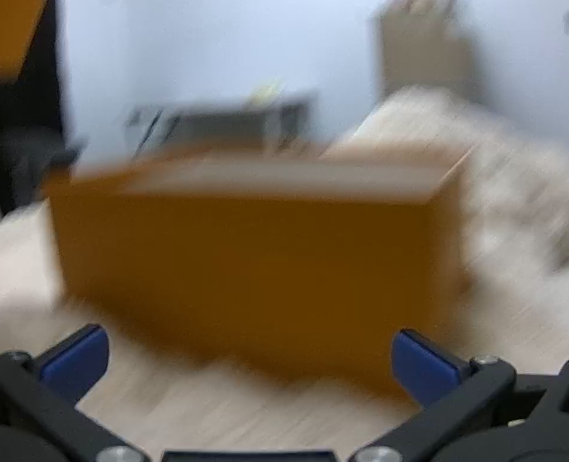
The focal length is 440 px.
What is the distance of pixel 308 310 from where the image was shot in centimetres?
18.7

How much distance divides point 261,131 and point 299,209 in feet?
5.486

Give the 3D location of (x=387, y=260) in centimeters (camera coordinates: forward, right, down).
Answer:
(17.1, 4.1, 1.1)

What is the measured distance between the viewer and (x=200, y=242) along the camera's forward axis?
7.88 inches

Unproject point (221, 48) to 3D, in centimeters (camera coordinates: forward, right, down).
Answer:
(196.6, -29.1, -87.3)

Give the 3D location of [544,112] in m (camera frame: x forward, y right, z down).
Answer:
(1.482, 1.039, -0.460)

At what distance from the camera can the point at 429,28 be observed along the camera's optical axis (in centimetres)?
130.2

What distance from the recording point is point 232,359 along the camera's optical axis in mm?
208

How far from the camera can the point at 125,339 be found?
0.231 meters

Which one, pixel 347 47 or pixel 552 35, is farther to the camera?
pixel 347 47

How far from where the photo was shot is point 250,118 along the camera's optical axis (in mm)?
1783

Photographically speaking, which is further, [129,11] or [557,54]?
[129,11]

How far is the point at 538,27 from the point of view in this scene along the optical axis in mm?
1397

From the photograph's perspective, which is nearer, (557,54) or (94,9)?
(557,54)

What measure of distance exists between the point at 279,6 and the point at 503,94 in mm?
1039

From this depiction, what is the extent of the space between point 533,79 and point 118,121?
2054 mm

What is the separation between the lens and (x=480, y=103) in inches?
62.39

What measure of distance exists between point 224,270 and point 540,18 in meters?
1.799

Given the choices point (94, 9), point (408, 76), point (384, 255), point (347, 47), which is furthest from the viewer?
point (94, 9)

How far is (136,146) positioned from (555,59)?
2.017m

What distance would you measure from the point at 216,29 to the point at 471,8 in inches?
46.37

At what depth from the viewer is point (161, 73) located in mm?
2124

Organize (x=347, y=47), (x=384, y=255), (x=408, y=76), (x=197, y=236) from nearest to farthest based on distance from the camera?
1. (x=384, y=255)
2. (x=197, y=236)
3. (x=408, y=76)
4. (x=347, y=47)
